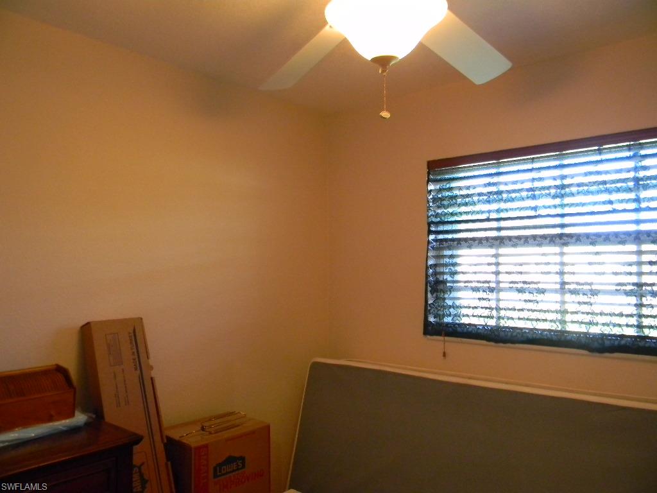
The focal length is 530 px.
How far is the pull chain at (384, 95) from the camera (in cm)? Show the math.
Opposite edges: (385, 69), (385, 119)
Physical size: about 12.7 cm
Apparent size = 119 - 69 = 50 px
Depth = focal length * physical size / apparent size = 530 * 12.7 / 50 = 134.6 cm
